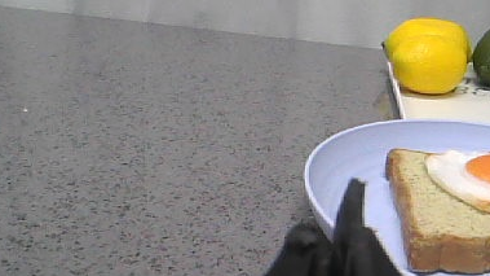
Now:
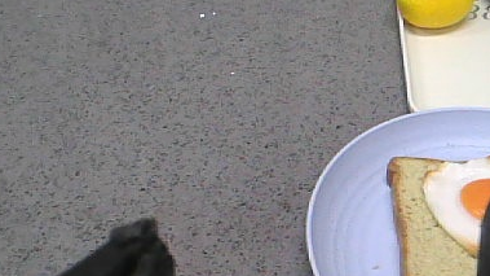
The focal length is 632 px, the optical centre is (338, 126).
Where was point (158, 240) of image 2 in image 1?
on the gripper
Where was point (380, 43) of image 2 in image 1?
[374, 99]
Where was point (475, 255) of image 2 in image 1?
[484, 211]
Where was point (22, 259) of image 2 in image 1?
out of view
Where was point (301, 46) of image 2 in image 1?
[297, 94]
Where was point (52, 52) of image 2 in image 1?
[45, 75]
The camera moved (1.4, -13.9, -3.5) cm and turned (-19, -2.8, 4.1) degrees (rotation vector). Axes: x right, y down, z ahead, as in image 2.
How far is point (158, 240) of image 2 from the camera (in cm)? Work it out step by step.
In image 1: it moves with the camera, so can't triangulate
Depth by eye ≈ 9.8 cm
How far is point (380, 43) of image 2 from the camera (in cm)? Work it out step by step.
In image 1: (374, 99)
Lens distortion: small
Corrected for the turn = (374, 99) rotated by (19, 2.8, -4.1) degrees = (399, -127)
Shift in y = -127 - 43 = -170 px
Pixels from centre = -127 - 126 = -253 px
Depth = (focal length × move down - pixels from centre × move ahead) / shift = (632 × (-13.9) - (-253) × (-3.5)) / (-170) = (-8784.8 - 885.5) / (-170) = -9670.3 / (-170) = 56.9 cm
